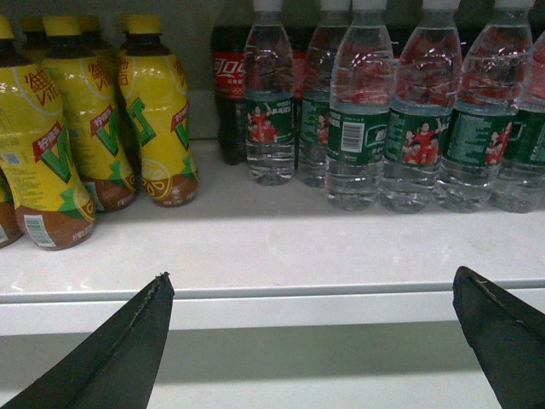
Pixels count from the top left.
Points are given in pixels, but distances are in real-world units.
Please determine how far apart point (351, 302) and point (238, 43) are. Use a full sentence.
Point (351, 302) and point (238, 43) sit about 13.2 in from each other.
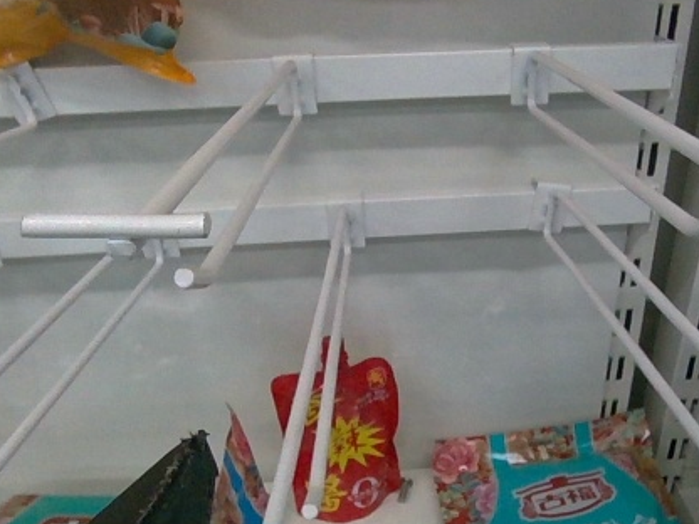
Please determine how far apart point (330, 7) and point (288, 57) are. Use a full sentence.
Point (330, 7) and point (288, 57) sit about 1.8 in from each other.
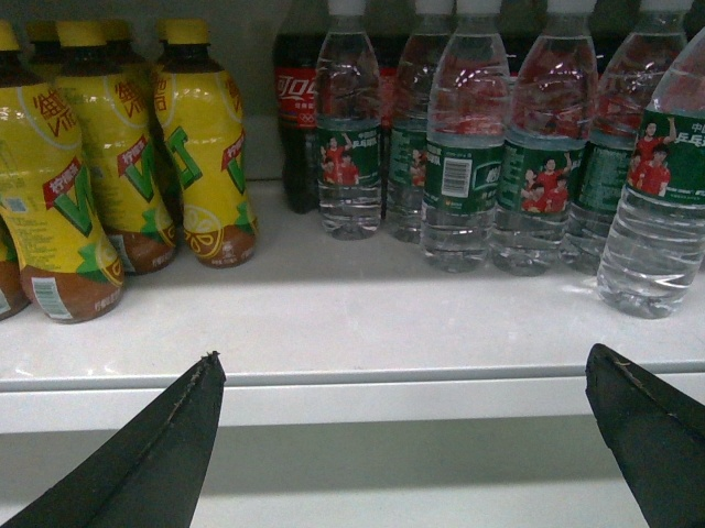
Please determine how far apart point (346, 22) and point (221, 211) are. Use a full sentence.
Point (346, 22) and point (221, 211) sit about 7.7 in from each other.
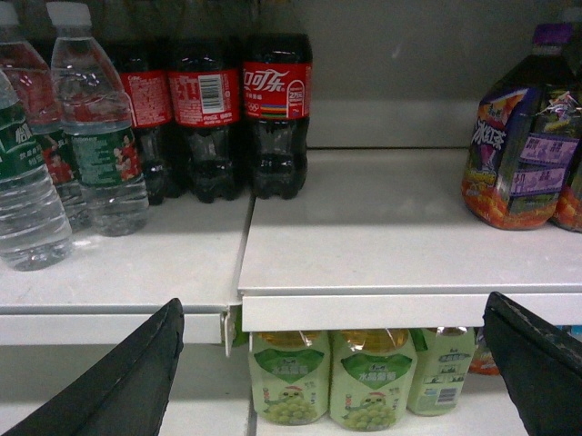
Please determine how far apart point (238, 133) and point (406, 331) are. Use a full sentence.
Point (238, 133) and point (406, 331) sit about 11.7 in from each other.
